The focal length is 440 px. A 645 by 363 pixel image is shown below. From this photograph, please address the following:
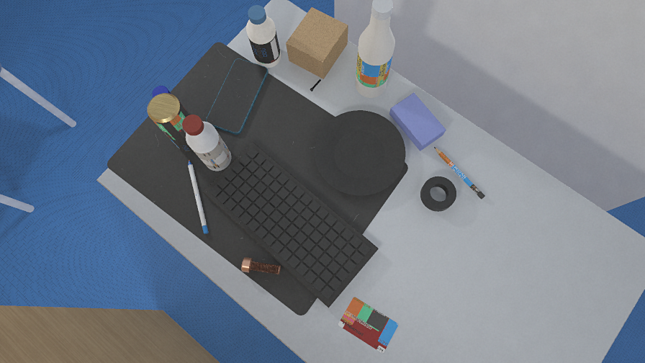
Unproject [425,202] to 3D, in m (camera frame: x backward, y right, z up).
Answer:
(-0.771, 0.180, -0.036)

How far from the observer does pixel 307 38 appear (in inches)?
32.39

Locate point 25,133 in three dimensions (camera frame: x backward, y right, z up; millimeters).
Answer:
(-1844, -1239, 200)

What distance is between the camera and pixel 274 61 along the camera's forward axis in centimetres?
86.5

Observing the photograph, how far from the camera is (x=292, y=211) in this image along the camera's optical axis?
2.537ft

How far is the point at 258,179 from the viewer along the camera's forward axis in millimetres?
795

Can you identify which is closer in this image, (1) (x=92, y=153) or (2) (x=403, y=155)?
(2) (x=403, y=155)

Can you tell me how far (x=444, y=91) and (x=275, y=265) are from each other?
717 millimetres

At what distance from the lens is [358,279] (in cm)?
75.4

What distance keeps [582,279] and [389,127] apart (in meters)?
0.417

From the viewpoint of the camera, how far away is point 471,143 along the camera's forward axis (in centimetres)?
81.9

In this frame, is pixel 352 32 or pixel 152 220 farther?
pixel 352 32

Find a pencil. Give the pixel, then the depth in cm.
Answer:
[460,173], 79.4 cm

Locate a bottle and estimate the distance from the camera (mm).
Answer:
(206, 142), 706 mm

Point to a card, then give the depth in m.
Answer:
(368, 325), 0.731 m

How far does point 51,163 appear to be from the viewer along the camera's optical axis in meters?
1.801

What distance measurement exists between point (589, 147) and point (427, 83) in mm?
430

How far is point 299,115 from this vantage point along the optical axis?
845 mm

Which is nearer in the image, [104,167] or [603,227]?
[603,227]

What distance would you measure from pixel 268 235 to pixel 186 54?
1.429 metres
